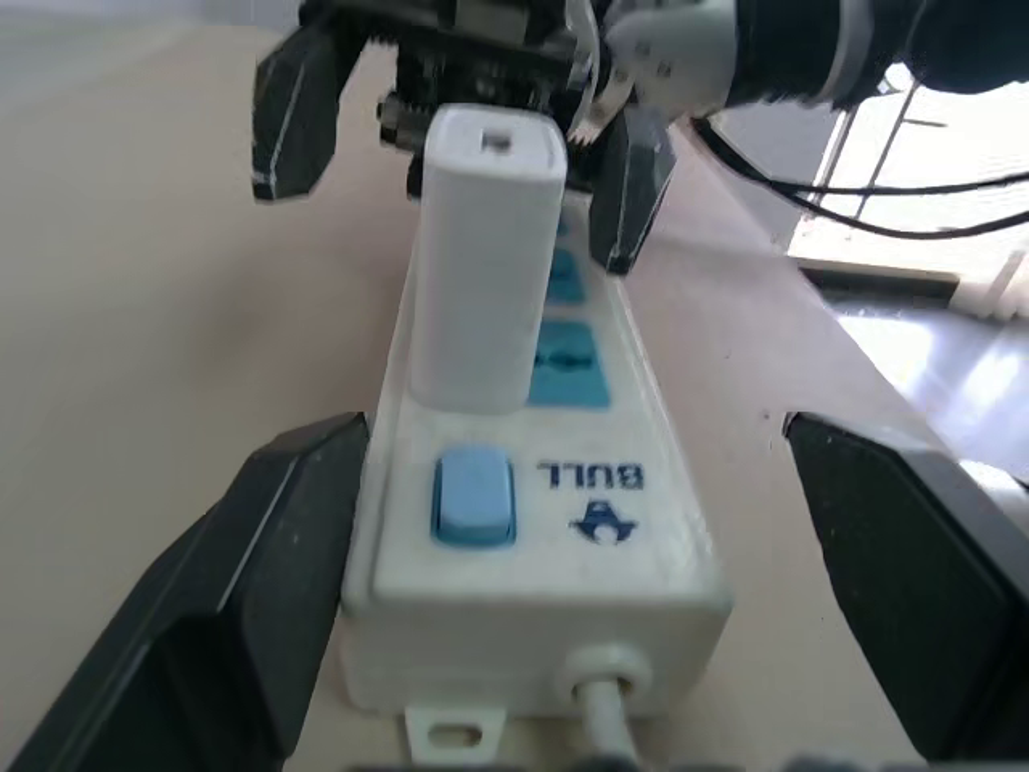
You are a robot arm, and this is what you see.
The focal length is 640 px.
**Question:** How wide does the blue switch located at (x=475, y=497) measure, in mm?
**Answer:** Probably around 12 mm.

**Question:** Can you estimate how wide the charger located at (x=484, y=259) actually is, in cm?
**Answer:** Looks like 2.1 cm.

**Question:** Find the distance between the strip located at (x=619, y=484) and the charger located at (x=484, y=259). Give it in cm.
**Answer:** Around 4.3 cm.

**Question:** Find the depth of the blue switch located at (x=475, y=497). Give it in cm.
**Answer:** Its depth is about 9.3 cm.

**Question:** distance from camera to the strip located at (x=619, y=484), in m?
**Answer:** Roughly 0.105 m from the viewpoint.

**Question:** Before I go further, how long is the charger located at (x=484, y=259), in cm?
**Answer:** Maybe 5.3 cm.

